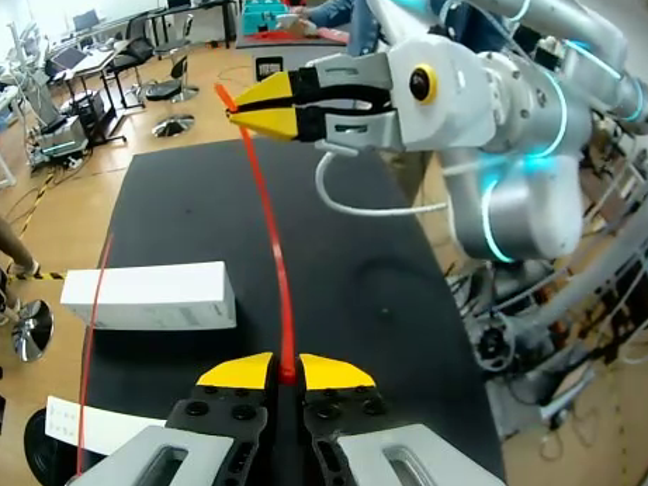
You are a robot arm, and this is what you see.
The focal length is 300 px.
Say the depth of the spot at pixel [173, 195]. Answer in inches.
24.2 in
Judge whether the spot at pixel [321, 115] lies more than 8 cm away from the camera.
yes
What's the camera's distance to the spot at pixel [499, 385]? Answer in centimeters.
93.1 cm
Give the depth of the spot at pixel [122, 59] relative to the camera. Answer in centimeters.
189.8 cm
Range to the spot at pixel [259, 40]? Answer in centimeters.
139.0 cm
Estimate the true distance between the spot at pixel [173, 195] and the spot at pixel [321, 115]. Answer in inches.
21.3 in
